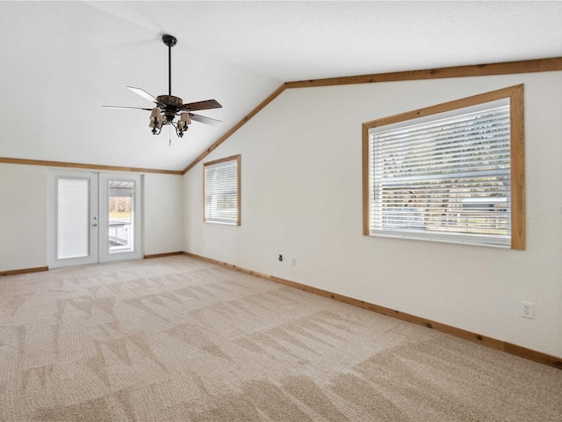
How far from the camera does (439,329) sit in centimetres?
298

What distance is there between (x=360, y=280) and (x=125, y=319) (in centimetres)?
275

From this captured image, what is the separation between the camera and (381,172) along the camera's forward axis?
350 centimetres

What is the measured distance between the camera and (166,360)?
241 centimetres

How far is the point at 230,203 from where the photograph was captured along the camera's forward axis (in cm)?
592

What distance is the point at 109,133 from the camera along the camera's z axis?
16.4ft

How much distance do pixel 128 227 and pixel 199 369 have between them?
542 centimetres

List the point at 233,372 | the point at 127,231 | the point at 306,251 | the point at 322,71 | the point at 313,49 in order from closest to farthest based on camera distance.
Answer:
the point at 233,372
the point at 313,49
the point at 322,71
the point at 306,251
the point at 127,231

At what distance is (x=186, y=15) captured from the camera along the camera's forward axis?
2.58 metres

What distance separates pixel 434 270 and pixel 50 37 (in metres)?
4.53

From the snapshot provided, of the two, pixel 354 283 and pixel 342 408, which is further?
pixel 354 283

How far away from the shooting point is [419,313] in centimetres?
315

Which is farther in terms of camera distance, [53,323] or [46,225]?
[46,225]

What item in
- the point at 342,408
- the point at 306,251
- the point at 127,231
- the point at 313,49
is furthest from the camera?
the point at 127,231

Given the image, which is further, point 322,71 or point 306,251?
point 306,251

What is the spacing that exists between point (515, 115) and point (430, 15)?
1218 mm

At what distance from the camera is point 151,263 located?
6.43 metres

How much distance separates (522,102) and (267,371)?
300cm

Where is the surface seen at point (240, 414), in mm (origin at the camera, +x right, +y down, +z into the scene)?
(-241, 1224, 1790)

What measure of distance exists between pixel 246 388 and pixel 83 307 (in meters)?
2.72

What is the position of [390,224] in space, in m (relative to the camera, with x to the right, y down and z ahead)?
(1.26, 0.15, 3.44)

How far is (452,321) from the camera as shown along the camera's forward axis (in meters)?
2.91

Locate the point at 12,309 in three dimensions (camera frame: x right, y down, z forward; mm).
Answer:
(-3249, 1191, 3569)
